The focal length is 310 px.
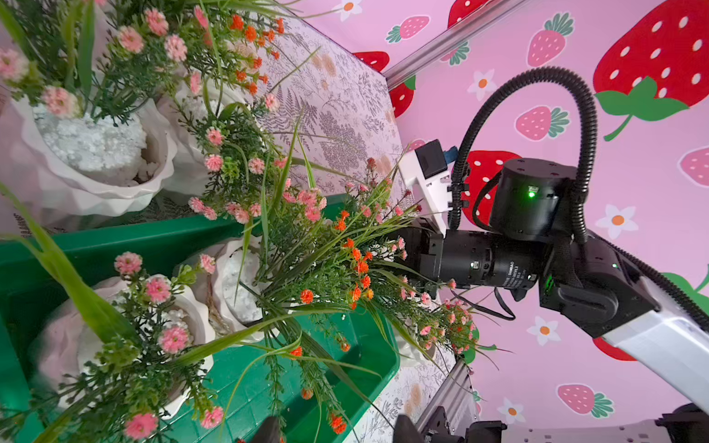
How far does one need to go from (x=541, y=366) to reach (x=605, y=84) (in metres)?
0.555

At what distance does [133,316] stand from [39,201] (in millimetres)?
117

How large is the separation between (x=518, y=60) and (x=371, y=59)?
1.049ft

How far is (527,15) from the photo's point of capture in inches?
27.24

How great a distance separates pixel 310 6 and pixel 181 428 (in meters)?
0.612

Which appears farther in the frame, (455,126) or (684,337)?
(455,126)

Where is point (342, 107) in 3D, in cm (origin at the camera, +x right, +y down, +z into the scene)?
(-2.5, -19.7, 59.8)

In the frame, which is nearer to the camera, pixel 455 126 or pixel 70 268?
pixel 70 268

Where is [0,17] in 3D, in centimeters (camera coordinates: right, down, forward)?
(-15.2, -8.1, 13.3)

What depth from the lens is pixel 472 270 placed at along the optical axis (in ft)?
0.991

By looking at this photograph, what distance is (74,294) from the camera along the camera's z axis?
11.6cm

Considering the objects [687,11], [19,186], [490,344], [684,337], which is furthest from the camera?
[490,344]

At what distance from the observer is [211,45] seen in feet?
0.702

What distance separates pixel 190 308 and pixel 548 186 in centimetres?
29.8

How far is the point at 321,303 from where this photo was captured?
21.8 cm

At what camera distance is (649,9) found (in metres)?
0.589

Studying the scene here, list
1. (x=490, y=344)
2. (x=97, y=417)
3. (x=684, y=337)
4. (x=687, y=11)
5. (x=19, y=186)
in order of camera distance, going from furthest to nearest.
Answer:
1. (x=490, y=344)
2. (x=687, y=11)
3. (x=684, y=337)
4. (x=19, y=186)
5. (x=97, y=417)

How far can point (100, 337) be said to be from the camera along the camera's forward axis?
13.4 centimetres

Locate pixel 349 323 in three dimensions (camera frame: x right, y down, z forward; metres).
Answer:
(-0.008, 0.145, 0.449)

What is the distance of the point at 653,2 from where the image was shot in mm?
585

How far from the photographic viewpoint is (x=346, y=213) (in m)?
0.245

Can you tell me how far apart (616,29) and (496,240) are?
574 mm

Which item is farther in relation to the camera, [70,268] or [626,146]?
[626,146]
